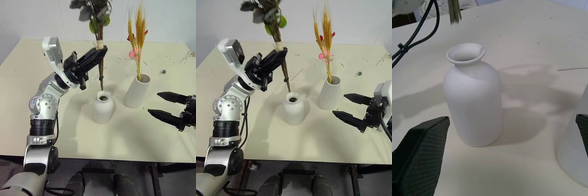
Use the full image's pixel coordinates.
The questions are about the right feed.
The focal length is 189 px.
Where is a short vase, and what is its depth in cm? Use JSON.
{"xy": [474, 106], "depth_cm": 23.4}
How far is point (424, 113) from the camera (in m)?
0.351
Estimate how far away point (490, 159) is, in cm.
27.8
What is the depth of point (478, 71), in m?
0.223
